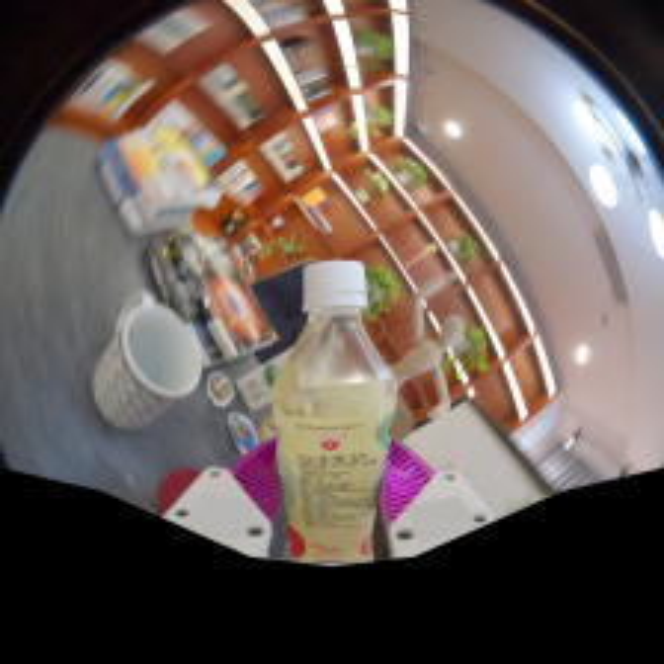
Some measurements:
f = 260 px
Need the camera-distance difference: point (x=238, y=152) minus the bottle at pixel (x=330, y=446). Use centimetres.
133 centimetres
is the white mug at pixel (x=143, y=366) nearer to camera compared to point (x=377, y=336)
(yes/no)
yes
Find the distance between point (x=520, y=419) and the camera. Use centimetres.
212 centimetres
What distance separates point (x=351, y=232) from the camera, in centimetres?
244 centimetres
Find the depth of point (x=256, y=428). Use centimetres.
34 centimetres
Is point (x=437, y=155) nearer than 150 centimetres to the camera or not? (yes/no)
no
